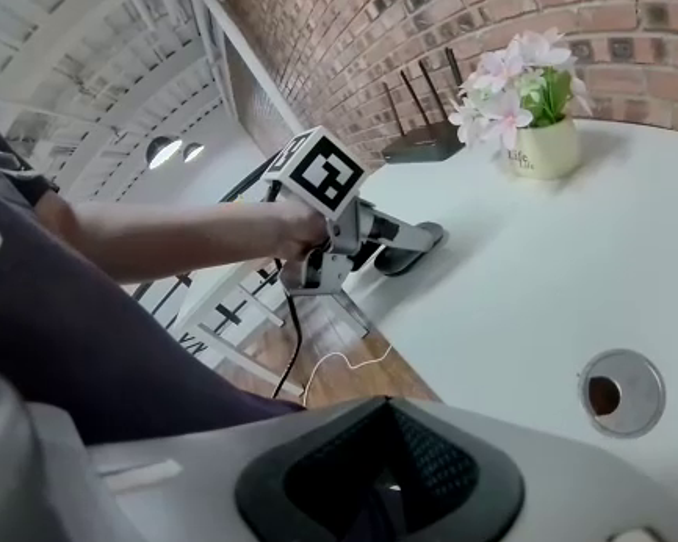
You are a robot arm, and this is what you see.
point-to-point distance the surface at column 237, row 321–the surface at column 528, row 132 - 2381 millimetres
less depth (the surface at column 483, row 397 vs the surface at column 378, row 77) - The surface at column 483, row 397
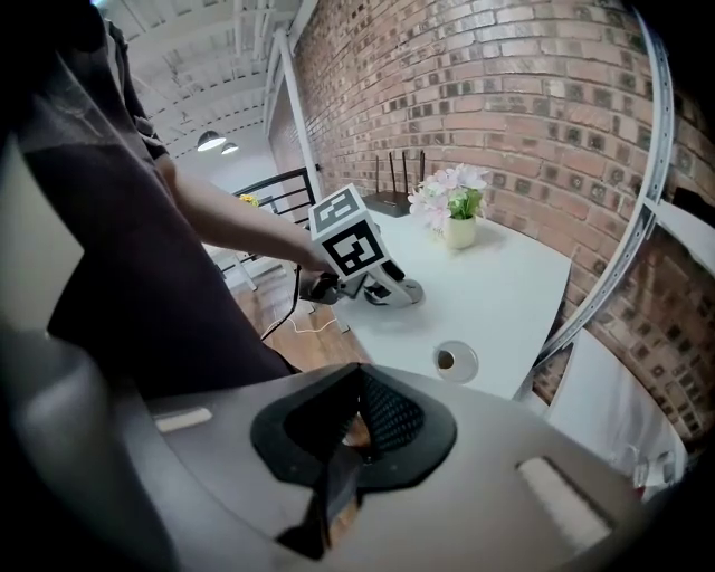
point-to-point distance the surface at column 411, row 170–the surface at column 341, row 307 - 748 millimetres
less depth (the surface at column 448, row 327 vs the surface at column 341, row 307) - The surface at column 448, row 327
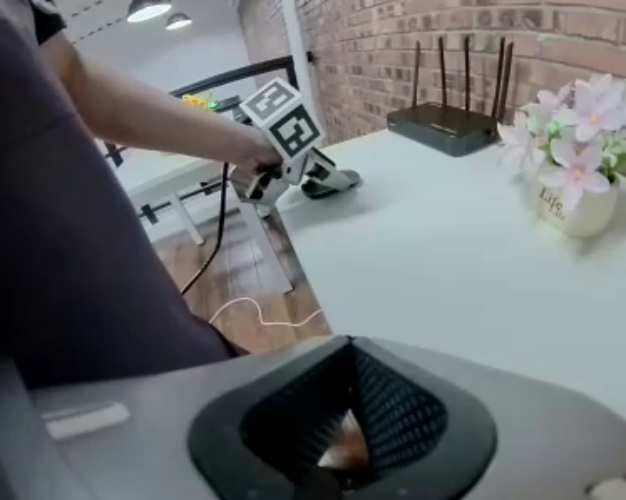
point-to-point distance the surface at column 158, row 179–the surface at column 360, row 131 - 1061 millimetres
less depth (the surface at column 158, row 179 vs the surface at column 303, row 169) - The surface at column 303, row 169
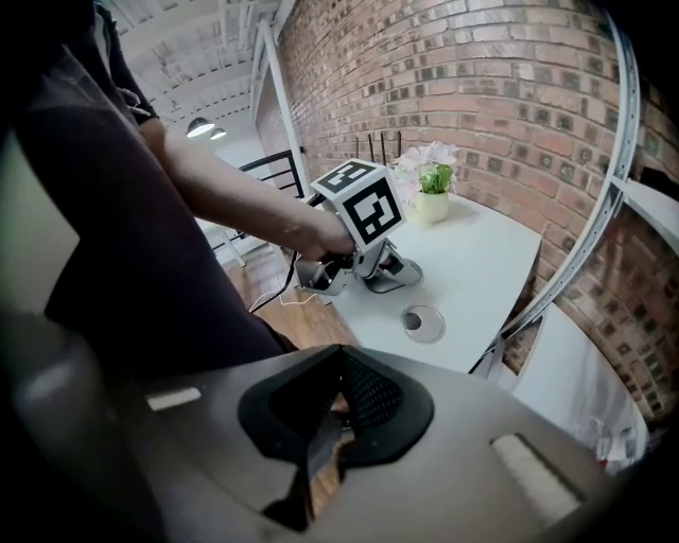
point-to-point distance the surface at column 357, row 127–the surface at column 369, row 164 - 956 millimetres
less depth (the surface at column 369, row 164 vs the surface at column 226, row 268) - The surface at column 369, row 164
